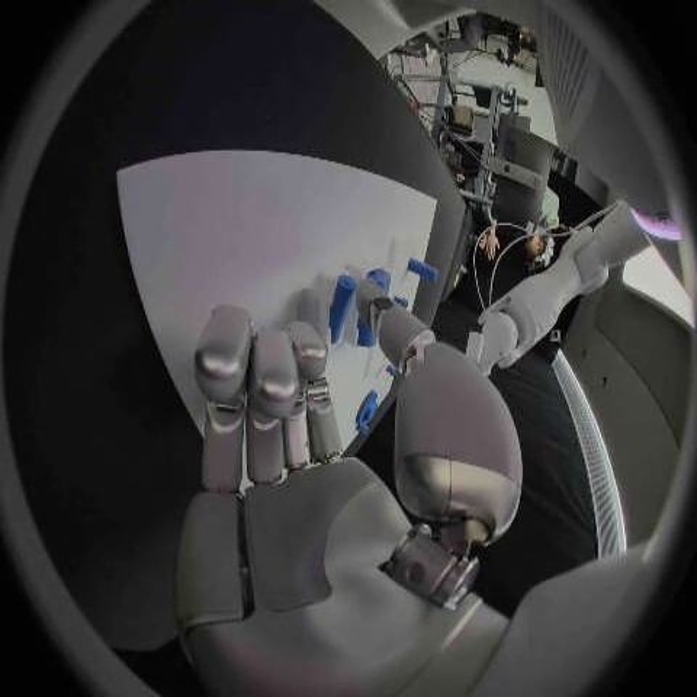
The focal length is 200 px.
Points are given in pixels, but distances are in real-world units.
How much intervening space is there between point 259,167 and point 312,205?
4.4cm

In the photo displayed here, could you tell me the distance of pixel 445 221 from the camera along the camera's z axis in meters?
0.397

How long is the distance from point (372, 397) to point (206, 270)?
0.327m

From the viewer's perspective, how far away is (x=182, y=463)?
0.350 feet

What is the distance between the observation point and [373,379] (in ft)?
1.188

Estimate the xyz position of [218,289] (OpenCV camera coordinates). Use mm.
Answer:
(-67, -25, 92)

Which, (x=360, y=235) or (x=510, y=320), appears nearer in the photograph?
(x=360, y=235)

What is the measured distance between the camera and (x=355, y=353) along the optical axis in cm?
25.0

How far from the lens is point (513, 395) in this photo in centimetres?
137.7

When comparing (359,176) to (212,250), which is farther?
(359,176)

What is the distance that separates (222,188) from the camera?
7.3cm

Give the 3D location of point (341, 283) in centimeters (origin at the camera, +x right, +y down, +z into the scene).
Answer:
(-0.1, -3.8, 14.4)

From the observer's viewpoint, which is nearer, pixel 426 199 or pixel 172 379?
pixel 172 379

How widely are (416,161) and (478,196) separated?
113.8 centimetres

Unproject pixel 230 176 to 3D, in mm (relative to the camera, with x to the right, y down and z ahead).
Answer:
(-55, -67, 73)

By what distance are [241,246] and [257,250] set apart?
11 mm

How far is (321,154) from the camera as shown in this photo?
0.107 m

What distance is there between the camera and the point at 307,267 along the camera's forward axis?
137 mm

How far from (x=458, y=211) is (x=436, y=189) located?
0.289 metres

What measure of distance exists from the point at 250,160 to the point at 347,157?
0.080m

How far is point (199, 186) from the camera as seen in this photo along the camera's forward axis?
0.064 metres

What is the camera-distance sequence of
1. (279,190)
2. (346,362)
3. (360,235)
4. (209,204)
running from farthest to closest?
(346,362) > (360,235) > (279,190) > (209,204)

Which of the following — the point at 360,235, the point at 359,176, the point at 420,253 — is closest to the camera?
the point at 359,176
